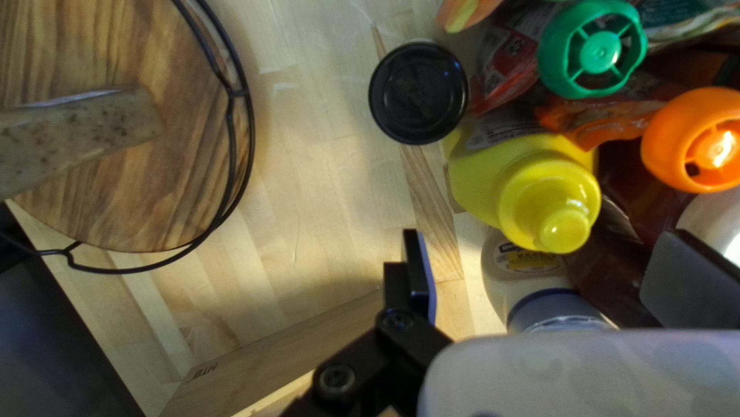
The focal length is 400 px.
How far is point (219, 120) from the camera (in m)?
0.281
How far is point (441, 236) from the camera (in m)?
0.327
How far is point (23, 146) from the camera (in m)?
0.185
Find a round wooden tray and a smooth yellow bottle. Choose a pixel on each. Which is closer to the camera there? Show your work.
Round wooden tray: at (132, 203), depth ≈ 31.6 cm
Smooth yellow bottle: at (522, 181), depth ≈ 16.2 cm
Compare the depths: 16.2 < 31.6
Answer: smooth yellow bottle
